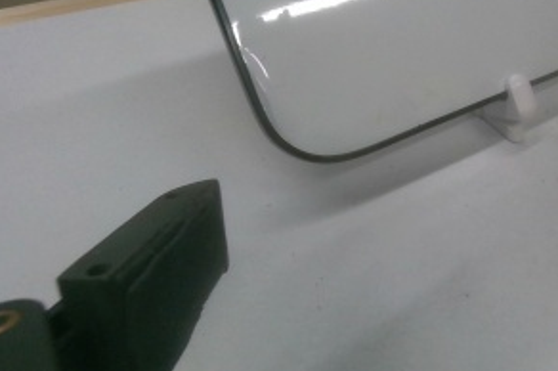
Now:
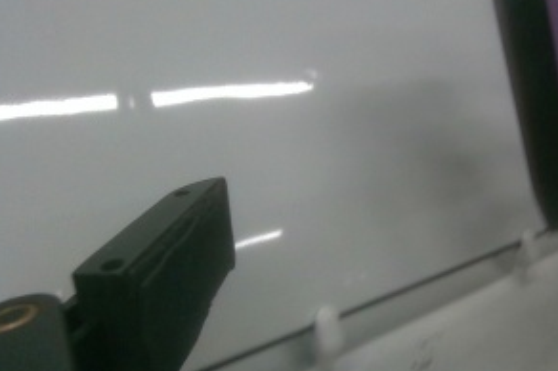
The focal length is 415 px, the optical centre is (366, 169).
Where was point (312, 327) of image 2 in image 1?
[505, 93]
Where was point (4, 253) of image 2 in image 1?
[249, 19]
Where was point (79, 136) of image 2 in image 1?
out of view
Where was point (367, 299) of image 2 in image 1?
[552, 69]
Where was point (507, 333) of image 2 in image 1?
out of view
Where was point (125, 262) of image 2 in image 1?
on the gripper
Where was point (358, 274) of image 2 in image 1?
[541, 43]
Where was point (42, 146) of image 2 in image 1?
out of view
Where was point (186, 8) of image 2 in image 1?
out of view
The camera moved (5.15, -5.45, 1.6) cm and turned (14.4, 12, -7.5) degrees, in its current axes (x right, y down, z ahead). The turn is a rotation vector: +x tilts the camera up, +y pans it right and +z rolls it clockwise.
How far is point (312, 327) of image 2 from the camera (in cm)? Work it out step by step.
Match in image 1: (505, 93)
Lens distortion: small
With the camera's turn undone = (505, 93) rotated by (-14.4, -12, 7.5) degrees = (414, 212)
Parallax in y = 212 − 327 = -115 px
Pixels from centre = 212 − 169 = 43 px
Depth = (focal length × move down − pixels from centre × move ahead) / parallax = (415 × (-5.45) − 43 × 1.6) / (-115) = (-2261.75 − 68.8) / (-115) = -2330.55 / (-115) = 20.3 cm
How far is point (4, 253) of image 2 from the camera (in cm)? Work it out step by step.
Match in image 1: (249, 19)
Lens distortion: small
With the camera's turn undone = (249, 19) rotated by (-14.4, -12, 7.5) degrees = (174, 103)
Parallax in x = 174 − 4 = 170 px
Pixels from centre = 174 − 366 = -192 px
Depth = (focal length × move right − pixels from centre × move ahead) / parallax = (415 × 5.15 − (-192) × 1.6) / 170 = (2137.25 − (-307.2)) / 170 = 2444.45 / 170 = 14.4 cm
